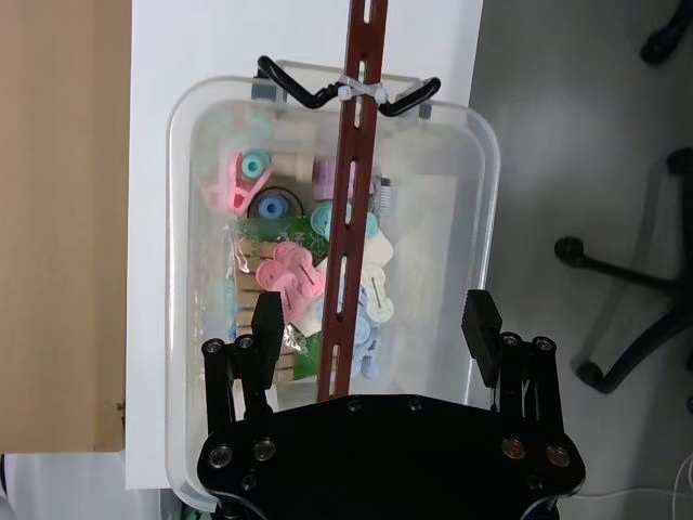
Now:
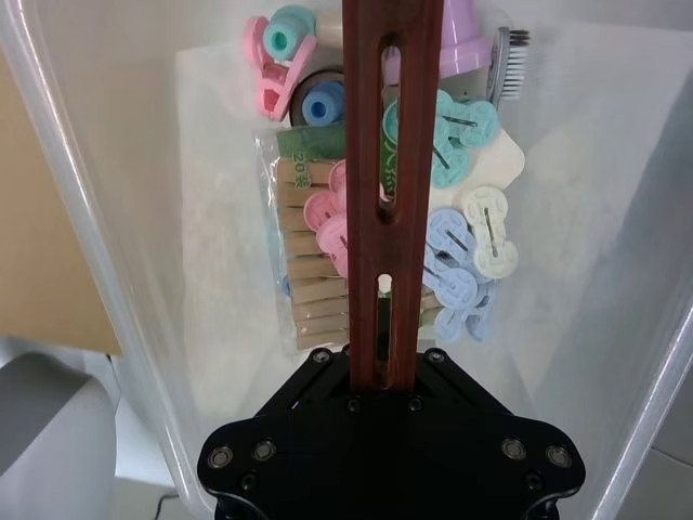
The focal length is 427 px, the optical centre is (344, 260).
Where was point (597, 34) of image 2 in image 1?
[406, 147]
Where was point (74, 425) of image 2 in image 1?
out of view
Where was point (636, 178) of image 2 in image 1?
[449, 229]
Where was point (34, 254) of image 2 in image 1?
out of view
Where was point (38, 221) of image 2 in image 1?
out of view
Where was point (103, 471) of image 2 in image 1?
out of view
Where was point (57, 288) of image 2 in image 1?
out of view
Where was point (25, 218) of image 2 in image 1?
out of view
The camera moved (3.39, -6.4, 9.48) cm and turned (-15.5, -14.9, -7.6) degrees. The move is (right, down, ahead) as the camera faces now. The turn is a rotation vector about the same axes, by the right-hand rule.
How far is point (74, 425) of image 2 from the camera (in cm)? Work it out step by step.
Match in image 1: out of view, so can't triangulate
Estimated depth ≈ 45.6 cm
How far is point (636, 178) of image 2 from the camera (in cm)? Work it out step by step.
Match in image 1: (449, 229)
Lens distortion: small
With the camera's turn undone = (449, 229) rotated by (15.5, 14.9, 7.6) degrees = (601, 122)
Shift in y = 122 - 178 = -56 px
Pixels from centre = 122 - 260 = -138 px
Depth = (focal length × move down - pixels from centre × move ahead) / shift = (427 × (-6.4) - (-138) × 9.48) / (-56) = (-2732.8 - (-1308.24)) / (-56) = -1424.56 / (-56) = 25.4 cm
